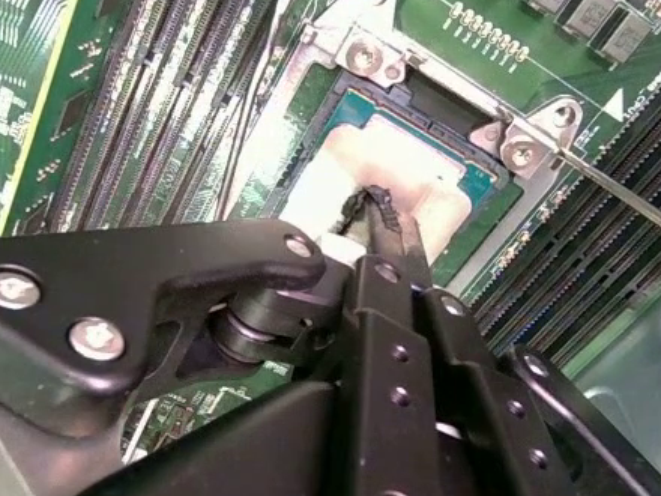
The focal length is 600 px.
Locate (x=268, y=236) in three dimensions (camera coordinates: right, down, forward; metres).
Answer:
(-0.012, -0.002, 0.114)

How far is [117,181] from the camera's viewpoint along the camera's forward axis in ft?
0.54

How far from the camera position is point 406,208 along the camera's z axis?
0.16m

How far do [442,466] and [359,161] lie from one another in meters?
0.09

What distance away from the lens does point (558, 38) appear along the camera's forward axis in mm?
144

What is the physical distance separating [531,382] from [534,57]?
0.262ft

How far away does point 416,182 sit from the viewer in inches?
6.13

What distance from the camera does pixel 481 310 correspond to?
0.18 m

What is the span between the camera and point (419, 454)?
2.91 inches

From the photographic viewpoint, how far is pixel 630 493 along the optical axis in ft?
0.32

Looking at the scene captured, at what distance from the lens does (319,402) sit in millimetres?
85

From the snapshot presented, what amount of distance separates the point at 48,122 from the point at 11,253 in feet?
0.21

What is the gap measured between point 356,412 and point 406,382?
0.01 m

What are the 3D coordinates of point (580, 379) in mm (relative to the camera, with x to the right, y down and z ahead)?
(82, 43, 192)

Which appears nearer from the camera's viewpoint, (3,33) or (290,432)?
(290,432)

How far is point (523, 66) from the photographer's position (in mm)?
147

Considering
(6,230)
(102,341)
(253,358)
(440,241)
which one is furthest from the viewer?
(440,241)

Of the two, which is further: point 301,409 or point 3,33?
point 3,33

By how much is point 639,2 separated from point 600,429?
97mm

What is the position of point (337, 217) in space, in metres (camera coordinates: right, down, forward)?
(0.002, -0.008, 0.161)

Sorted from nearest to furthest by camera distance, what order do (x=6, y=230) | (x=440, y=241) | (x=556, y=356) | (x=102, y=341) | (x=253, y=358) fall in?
(x=102, y=341) < (x=253, y=358) < (x=6, y=230) < (x=440, y=241) < (x=556, y=356)

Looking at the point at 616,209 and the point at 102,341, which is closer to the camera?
the point at 102,341

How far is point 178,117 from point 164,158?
1.2 cm
